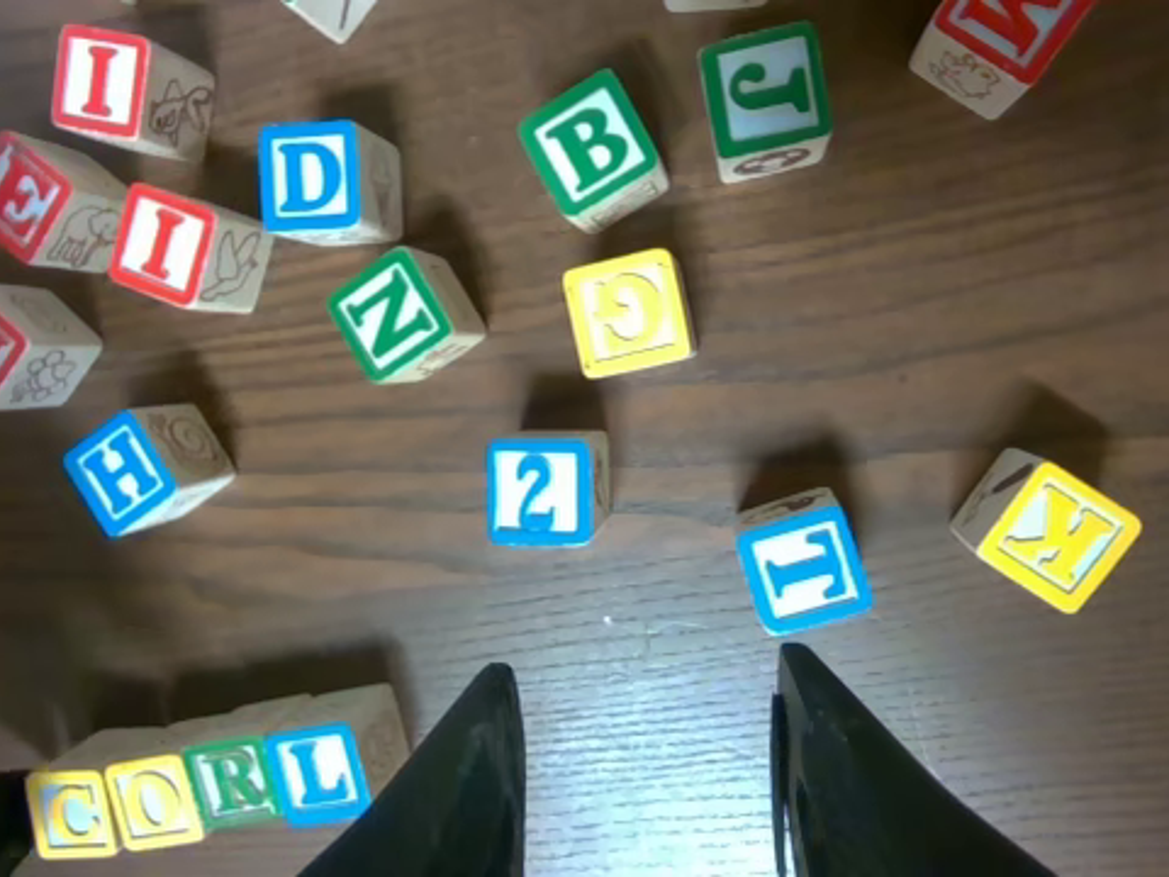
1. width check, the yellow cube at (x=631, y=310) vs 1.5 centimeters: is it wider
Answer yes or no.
Yes
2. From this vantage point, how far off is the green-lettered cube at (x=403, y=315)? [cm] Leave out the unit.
22.2
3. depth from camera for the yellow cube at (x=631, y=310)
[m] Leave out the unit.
0.212
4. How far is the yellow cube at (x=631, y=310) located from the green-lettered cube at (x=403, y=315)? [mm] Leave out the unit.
65
